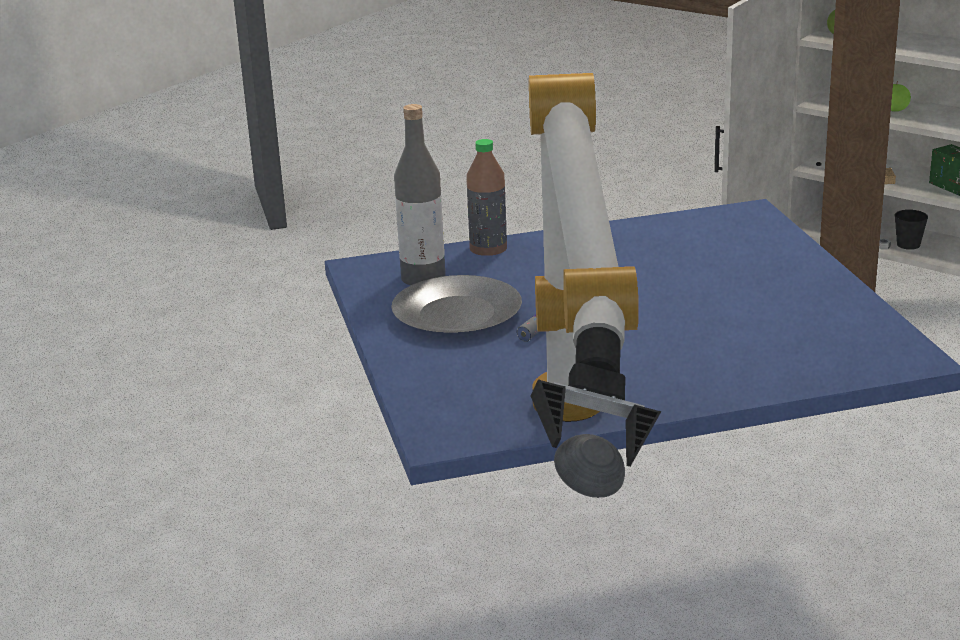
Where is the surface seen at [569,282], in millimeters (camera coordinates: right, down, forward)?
(106, -44, 1795)

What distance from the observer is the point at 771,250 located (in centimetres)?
260.9

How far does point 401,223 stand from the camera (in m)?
2.50

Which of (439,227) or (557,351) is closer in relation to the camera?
(557,351)

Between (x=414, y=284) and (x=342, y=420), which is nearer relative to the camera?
(x=414, y=284)

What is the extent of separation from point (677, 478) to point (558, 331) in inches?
44.13

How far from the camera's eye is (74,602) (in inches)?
111.01

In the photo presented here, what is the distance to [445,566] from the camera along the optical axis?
113.16 inches

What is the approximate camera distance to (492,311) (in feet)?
7.98

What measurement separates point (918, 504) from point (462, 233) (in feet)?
5.58

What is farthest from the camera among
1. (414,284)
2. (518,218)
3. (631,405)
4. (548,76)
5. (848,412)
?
(518,218)

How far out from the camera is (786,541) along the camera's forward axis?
290.2 centimetres

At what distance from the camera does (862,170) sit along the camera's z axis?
3.59 metres

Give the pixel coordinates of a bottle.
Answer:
[486, 202]

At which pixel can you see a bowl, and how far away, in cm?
[590,465], 162.3 cm

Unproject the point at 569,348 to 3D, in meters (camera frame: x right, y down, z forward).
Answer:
(0.123, 0.039, 2.088)

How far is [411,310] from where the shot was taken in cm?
243.5

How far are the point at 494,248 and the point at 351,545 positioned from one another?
70.1 centimetres

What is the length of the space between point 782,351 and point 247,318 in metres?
1.90
